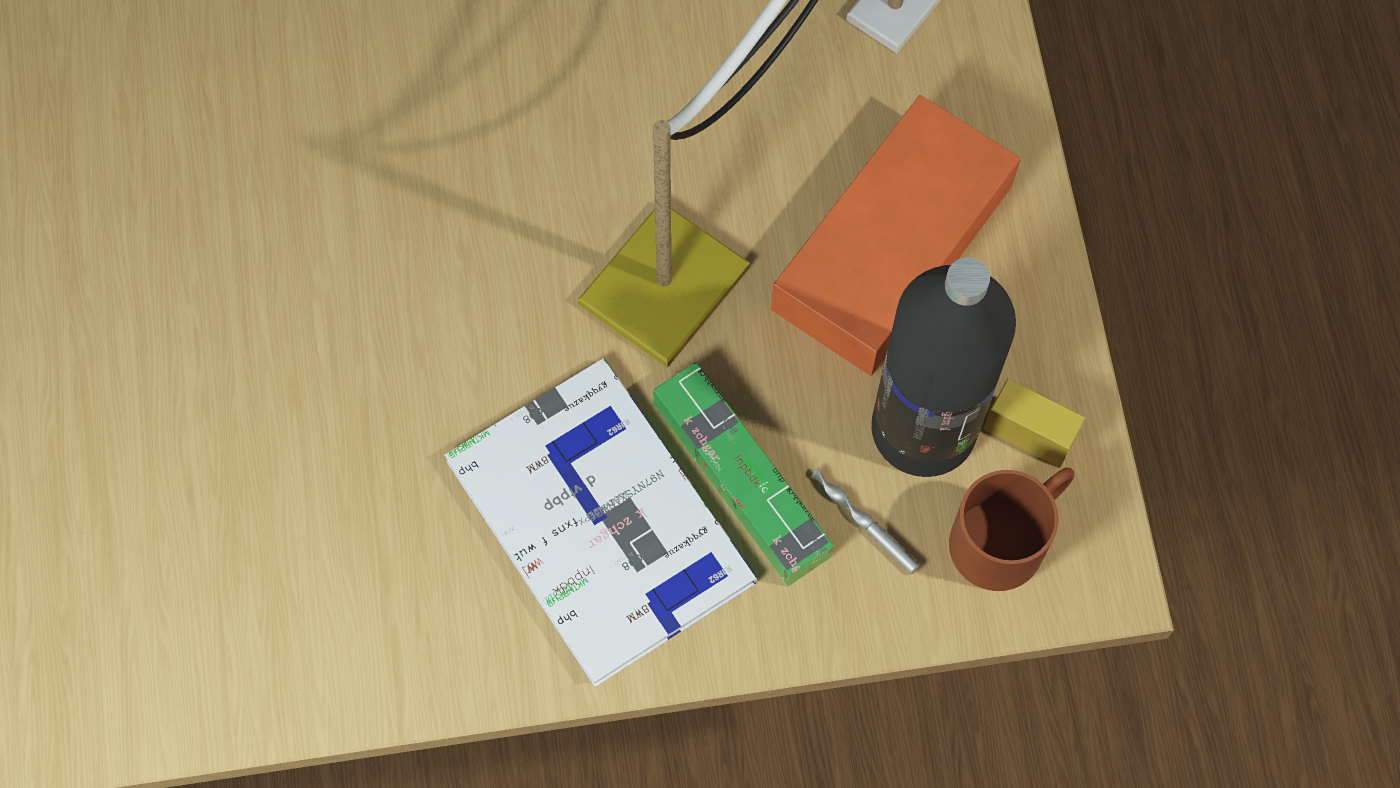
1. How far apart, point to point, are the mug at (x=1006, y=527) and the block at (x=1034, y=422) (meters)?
0.09 m.
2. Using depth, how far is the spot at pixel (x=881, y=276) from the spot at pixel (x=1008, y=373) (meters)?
0.14 m.
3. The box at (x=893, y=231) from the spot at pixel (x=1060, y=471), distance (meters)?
0.25 m.
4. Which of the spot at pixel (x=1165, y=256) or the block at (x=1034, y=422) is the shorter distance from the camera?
The block at (x=1034, y=422).
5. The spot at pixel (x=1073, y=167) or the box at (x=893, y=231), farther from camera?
The spot at pixel (x=1073, y=167).
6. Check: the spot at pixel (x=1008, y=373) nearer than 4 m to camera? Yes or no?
Yes.
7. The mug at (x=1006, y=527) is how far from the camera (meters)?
1.87 m.
